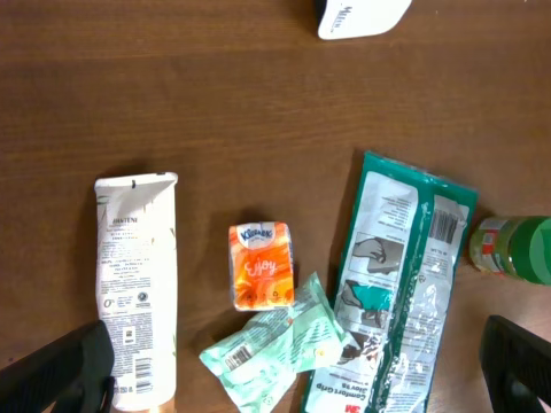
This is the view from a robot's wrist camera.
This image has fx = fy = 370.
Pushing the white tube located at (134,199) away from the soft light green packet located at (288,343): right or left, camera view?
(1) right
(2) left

2

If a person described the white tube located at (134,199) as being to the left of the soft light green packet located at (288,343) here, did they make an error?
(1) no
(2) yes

1

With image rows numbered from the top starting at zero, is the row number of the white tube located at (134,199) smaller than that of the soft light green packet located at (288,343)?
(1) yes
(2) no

1

